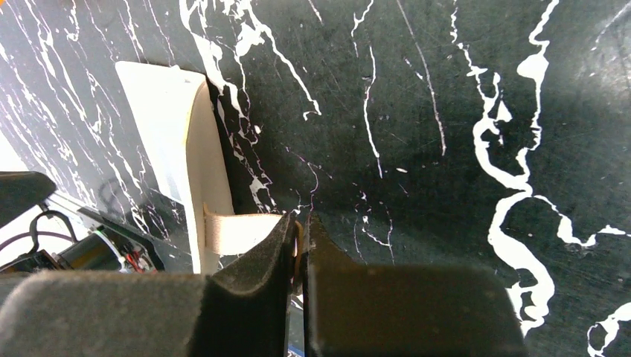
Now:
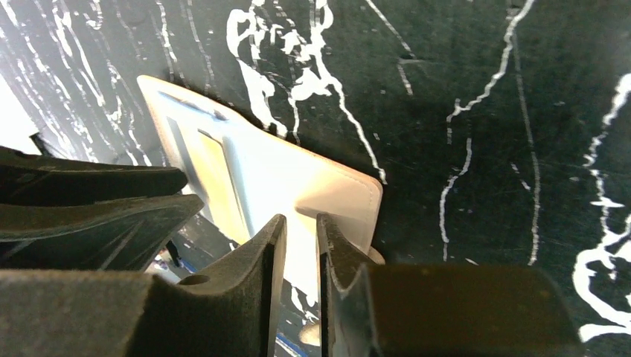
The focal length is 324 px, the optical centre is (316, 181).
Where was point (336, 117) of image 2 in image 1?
[272, 61]
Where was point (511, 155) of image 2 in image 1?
[402, 50]
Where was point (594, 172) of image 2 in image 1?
[460, 45]
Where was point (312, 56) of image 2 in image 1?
[245, 11]
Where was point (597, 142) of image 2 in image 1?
[454, 18]
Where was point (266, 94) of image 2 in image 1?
[217, 59]
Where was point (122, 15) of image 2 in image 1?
[95, 20]
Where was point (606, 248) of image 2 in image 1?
[488, 114]
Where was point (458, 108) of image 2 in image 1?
[356, 21]
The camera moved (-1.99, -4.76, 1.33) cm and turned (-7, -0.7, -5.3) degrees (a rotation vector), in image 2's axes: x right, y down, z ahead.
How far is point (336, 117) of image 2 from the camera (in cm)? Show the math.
Match in image 1: (272, 61)
Lens distortion: small
Without the rotation = (272, 61) rotated by (7, 0.7, 5.3) degrees = (287, 10)
Shift in y = 10 − 117 = -107 px
Pixels from centre = 10 − 181 = -171 px
Depth = (focal length × move down − pixels from centre × move ahead) ÷ shift = (324 × (-4.76) − (-171) × 1.33) ÷ (-107) = (-1542.24 − (-227.43)) ÷ (-107) = -1314.81 ÷ (-107) = 12.3 cm
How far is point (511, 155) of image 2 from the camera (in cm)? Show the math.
Match in image 1: (402, 50)
Lens distortion: small
Without the rotation = (402, 50) rotated by (7, 0.7, 5.3) degrees = (426, 10)
Shift in y = 10 − 155 = -145 px
Pixels from centre = 10 − 181 = -171 px
Depth = (focal length × move down − pixels from centre × move ahead) ÷ shift = (324 × (-4.76) − (-171) × 1.33) ÷ (-145) = (-1542.24 − (-227.43)) ÷ (-145) = -1314.81 ÷ (-145) = 9.1 cm
